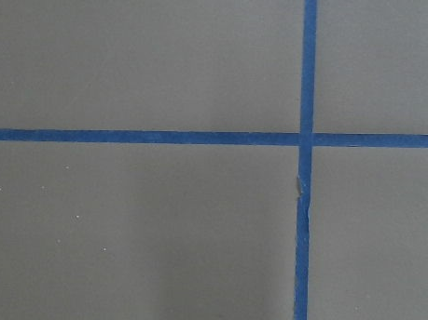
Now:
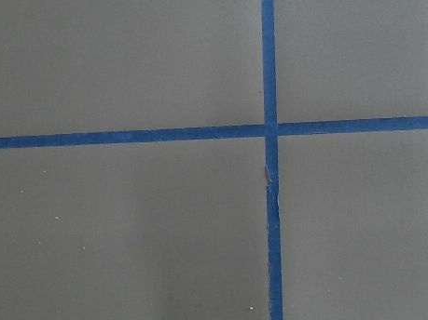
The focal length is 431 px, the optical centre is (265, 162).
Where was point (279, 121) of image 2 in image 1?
[315, 131]
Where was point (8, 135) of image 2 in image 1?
[32, 127]
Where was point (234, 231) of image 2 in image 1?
[261, 241]
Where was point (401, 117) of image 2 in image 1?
out of view
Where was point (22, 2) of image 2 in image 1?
out of view
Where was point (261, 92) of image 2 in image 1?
[298, 99]
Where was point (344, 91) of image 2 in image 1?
[385, 104]
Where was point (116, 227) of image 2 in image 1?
[139, 230]
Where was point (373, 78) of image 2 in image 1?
[416, 92]
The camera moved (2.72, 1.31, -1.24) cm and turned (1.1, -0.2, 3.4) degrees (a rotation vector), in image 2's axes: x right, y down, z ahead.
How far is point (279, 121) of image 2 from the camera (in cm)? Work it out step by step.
In image 1: (315, 131)
Lens distortion: small
Without the rotation = (315, 131) rotated by (-1.1, 0.2, -3.4) degrees = (315, 136)
Shift in x = 315 - 279 = 36 px
Pixels from centre = 315 - 265 = 50 px
Depth = (focal length · move right - pixels from centre · move ahead) / shift = (431 · 2.72 - 50 · (-1.24)) / 36 = (1172.32 - (-62)) / 36 = 1234.32 / 36 = 34.3 cm
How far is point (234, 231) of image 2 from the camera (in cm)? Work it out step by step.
In image 1: (261, 241)
Lens distortion: small
Without the rotation = (261, 241) rotated by (-1.1, 0.2, -3.4) degrees = (267, 250)
Shift in x = 267 - 234 = 33 px
Pixels from centre = 267 - 265 = 2 px
Depth = (focal length · move right - pixels from centre · move ahead) / shift = (431 · 2.72 - 2 · (-1.24)) / 33 = (1172.32 - (-2.48)) / 33 = 1174.8 / 33 = 35.6 cm
